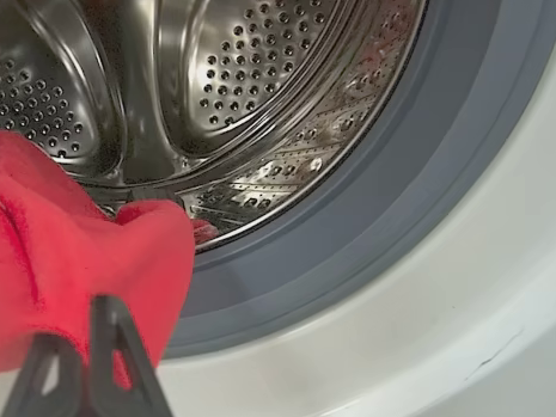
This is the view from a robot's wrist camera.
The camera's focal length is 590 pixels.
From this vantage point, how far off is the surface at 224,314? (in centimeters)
about 27.9 cm

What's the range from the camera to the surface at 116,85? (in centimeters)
about 52.2 cm

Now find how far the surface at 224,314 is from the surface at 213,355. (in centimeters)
about 2.9 cm

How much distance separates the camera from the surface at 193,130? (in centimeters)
about 56.9 cm

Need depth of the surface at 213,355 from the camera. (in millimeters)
about 295 mm

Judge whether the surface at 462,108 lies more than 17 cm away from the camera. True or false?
true

